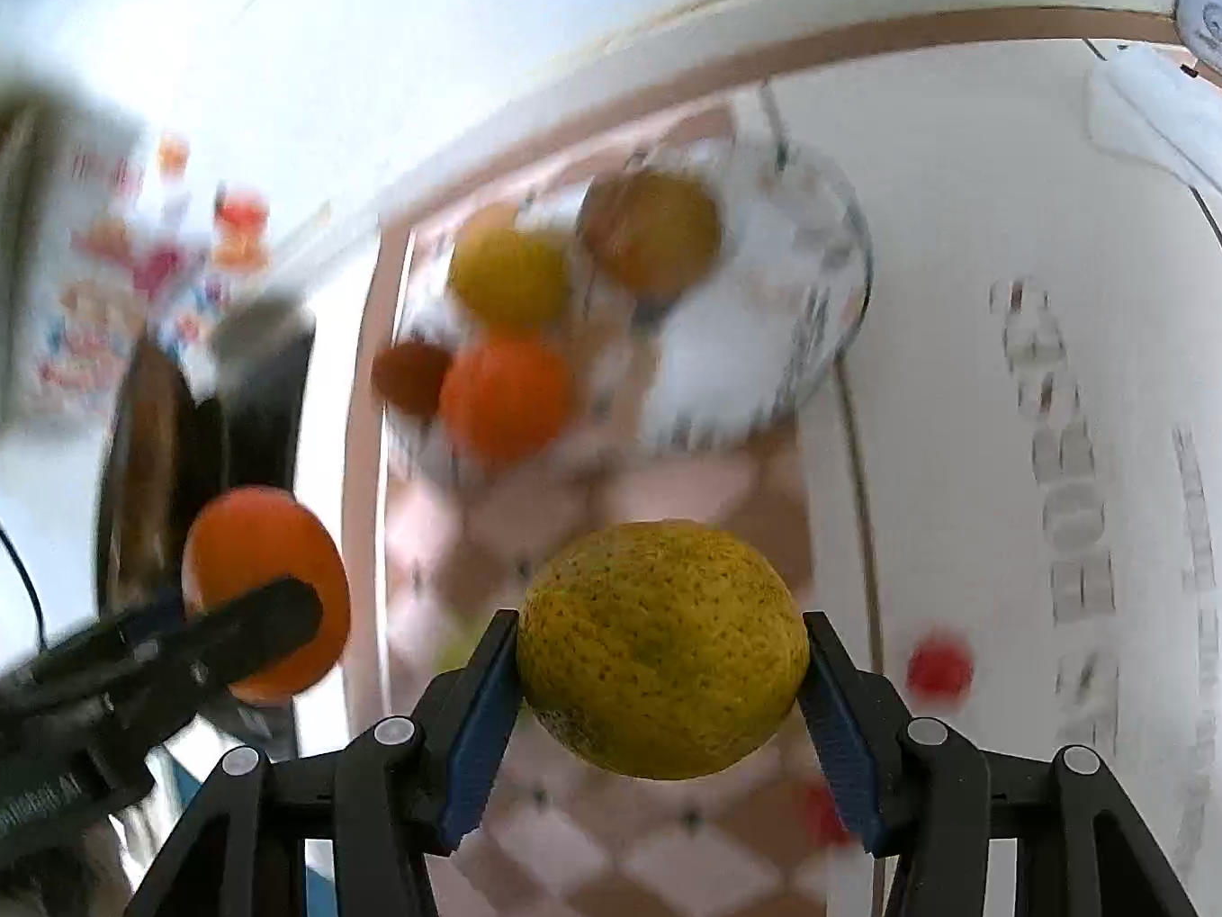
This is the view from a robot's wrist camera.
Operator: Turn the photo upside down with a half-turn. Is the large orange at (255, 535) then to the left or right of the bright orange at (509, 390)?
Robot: right
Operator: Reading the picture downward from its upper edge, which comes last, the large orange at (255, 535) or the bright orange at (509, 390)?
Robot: the large orange
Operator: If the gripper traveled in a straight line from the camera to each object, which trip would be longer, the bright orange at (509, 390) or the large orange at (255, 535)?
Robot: the bright orange
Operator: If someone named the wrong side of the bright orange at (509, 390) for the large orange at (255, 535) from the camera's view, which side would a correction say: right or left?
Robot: left
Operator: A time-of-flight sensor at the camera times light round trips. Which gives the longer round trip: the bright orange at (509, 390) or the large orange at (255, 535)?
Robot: the bright orange
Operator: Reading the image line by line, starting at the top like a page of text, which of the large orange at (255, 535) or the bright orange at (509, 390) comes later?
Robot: the large orange
